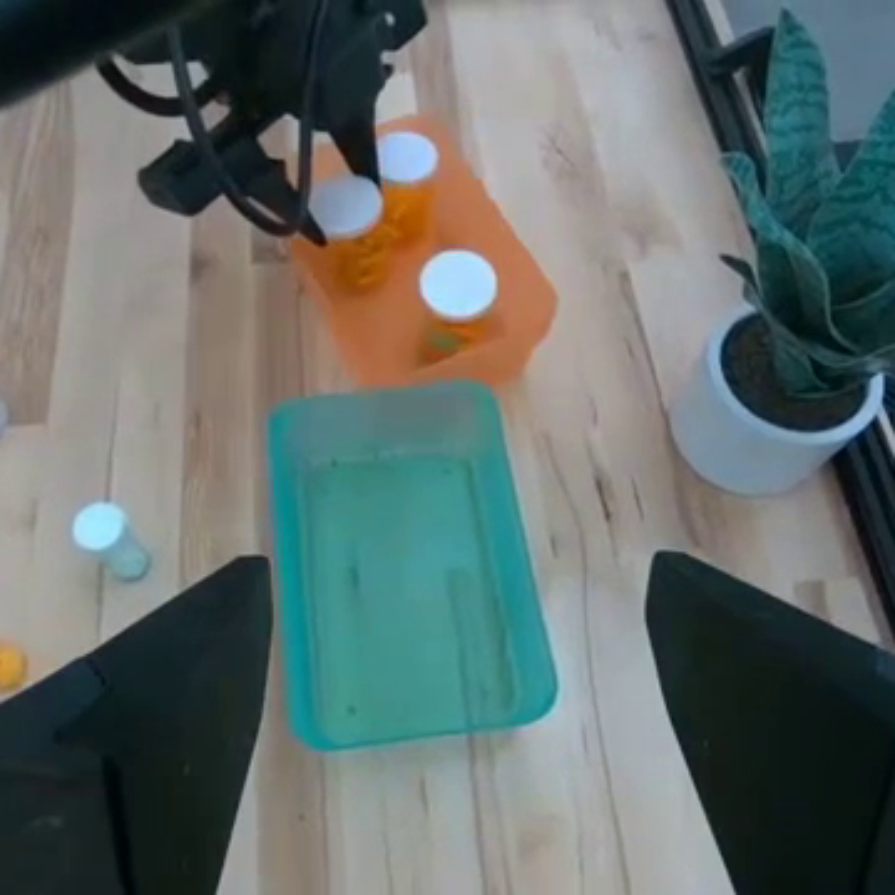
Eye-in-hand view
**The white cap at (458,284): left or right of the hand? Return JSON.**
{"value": "right"}

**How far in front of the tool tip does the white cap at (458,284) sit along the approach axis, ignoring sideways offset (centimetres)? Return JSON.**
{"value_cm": 38.3}

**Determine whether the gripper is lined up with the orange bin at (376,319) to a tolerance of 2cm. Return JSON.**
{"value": false}

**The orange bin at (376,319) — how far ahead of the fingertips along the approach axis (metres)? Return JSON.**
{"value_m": 0.444}

